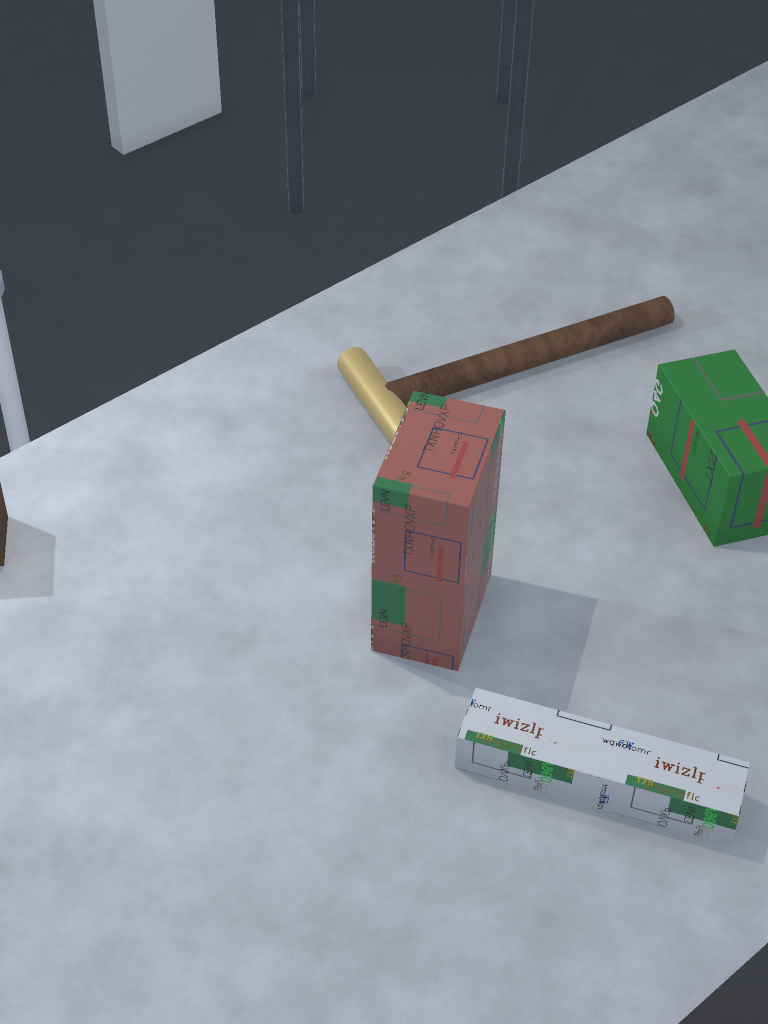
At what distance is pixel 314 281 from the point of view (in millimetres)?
2764

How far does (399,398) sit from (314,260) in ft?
5.095

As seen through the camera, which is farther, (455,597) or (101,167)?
(101,167)

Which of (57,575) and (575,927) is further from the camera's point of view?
(57,575)

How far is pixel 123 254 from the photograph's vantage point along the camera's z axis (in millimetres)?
2810

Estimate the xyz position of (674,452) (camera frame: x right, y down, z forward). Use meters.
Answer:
(0.224, -0.046, 1.250)

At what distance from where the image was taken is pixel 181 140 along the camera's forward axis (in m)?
3.057

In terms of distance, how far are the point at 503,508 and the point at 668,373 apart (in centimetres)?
16.3

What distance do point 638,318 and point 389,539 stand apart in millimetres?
419

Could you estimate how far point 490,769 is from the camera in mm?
1061

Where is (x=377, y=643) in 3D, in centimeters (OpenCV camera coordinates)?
(-0.5, 9.2, 113.3)

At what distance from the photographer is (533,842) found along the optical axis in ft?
3.393

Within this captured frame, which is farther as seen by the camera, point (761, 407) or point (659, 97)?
point (659, 97)

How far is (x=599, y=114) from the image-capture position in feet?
10.290

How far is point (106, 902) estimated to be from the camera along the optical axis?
100.1 centimetres

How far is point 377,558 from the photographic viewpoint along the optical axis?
1070 millimetres

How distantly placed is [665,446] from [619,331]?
141mm

